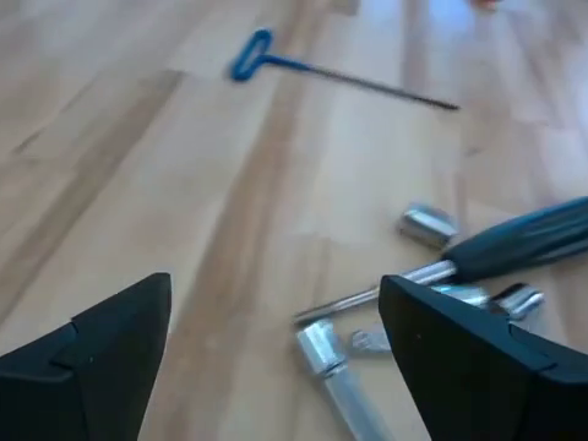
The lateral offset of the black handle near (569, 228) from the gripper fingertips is 0.155 meters to the right.
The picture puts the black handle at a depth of 0.197 meters.
